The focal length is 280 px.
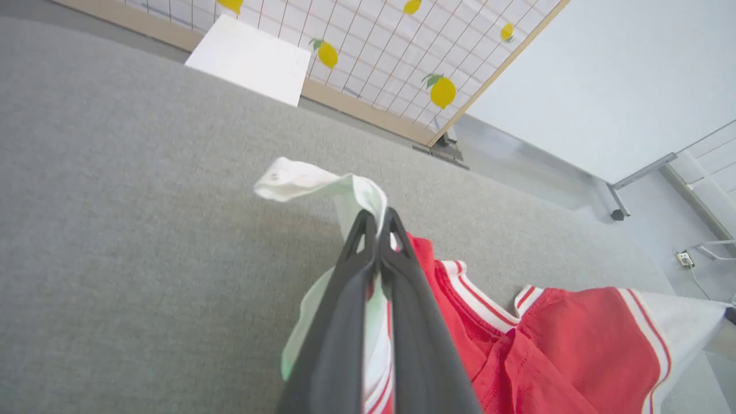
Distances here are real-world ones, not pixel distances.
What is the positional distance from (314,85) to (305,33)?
5.86 inches

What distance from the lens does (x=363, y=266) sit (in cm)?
7.8

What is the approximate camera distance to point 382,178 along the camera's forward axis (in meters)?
0.289

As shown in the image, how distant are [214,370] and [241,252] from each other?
68 mm

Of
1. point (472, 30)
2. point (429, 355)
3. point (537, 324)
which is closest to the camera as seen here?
point (429, 355)

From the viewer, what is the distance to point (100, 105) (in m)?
0.200

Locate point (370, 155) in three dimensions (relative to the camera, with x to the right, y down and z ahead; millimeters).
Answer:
(3, -44, 304)

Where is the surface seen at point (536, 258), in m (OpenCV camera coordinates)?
(0.204, 0.075, 0.334)

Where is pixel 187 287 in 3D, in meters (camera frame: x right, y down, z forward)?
(-0.106, 0.054, 0.162)

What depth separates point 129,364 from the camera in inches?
5.29

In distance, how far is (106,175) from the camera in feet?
0.574

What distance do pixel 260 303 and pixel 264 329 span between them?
0.016 metres

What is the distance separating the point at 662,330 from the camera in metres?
0.216

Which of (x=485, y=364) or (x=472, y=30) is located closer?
(x=485, y=364)

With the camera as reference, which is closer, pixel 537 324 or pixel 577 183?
pixel 537 324

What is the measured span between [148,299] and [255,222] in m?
0.075

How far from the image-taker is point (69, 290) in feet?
0.455

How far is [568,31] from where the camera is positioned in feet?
2.759

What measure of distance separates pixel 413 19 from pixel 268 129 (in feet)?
1.840

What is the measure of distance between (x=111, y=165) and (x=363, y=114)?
0.756m

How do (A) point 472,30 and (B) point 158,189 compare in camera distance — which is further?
(A) point 472,30

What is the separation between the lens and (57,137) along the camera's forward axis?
0.174 m

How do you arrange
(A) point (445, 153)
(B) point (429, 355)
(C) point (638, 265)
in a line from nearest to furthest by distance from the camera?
1. (B) point (429, 355)
2. (C) point (638, 265)
3. (A) point (445, 153)
